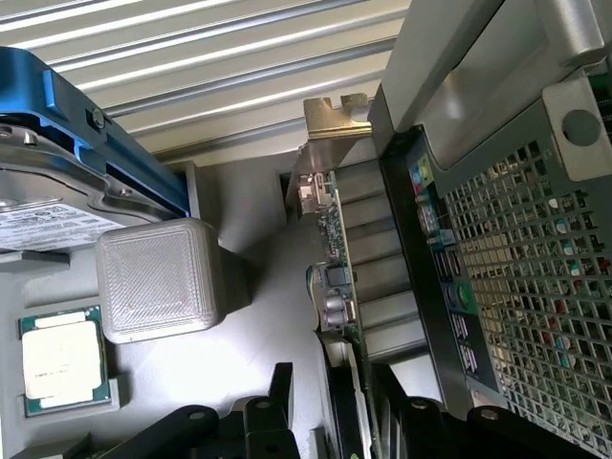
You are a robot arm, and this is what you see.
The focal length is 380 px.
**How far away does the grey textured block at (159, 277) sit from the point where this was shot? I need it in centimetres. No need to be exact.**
Its depth is about 10 cm.

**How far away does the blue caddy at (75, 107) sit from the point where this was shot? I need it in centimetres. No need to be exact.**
Its depth is about 11 cm.

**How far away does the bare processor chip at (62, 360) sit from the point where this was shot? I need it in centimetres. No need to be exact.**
Its depth is about 22 cm.

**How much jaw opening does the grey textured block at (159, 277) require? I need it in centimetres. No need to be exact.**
Roughly 3 cm.

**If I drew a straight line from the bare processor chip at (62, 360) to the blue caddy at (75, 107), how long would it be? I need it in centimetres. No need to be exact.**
Straight line: 17 cm.

